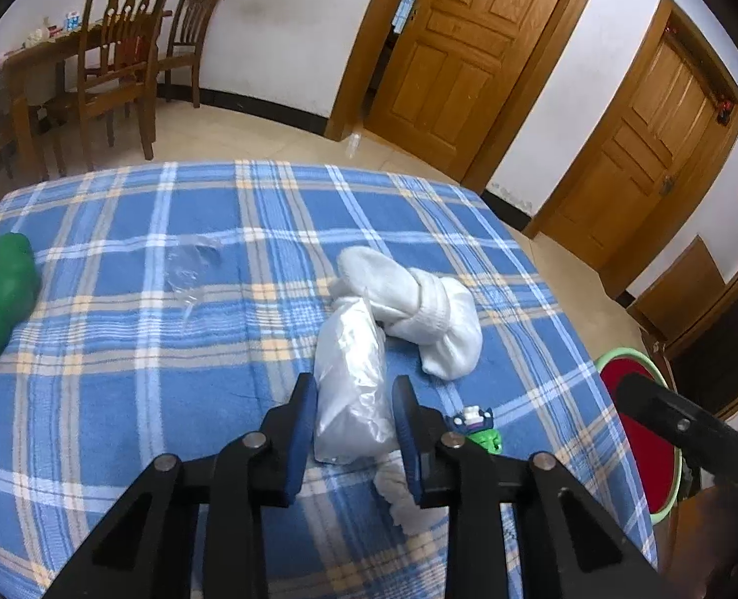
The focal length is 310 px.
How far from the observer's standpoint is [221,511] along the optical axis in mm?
48

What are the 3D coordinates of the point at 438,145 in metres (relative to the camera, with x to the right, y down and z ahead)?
(0.450, -0.991, 1.751)

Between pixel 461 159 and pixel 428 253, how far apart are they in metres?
1.80

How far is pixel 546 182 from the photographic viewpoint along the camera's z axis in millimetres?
1448

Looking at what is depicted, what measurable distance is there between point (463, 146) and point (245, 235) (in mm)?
1877

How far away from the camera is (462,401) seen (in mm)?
161

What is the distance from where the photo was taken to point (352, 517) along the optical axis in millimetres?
106

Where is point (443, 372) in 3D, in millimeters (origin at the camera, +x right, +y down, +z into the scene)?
(39, 38, 154)

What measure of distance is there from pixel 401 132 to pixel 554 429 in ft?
6.73

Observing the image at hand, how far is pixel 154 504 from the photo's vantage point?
0.146 feet

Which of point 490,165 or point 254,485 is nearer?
point 254,485

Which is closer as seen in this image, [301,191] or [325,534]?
[325,534]

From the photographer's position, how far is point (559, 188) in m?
1.45

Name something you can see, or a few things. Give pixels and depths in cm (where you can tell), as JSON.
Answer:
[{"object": "crumpled whitish plastic bag", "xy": [349, 374], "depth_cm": 11.7}, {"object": "table", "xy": [45, 52]}, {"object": "blue plaid cloth", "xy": [162, 374], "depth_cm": 11.5}, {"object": "clear plastic wrapper", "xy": [190, 269]}]

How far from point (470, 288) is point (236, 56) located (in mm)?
2089

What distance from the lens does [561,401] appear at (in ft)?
0.60

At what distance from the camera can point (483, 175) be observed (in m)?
1.56

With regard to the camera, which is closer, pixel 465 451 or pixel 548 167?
pixel 465 451
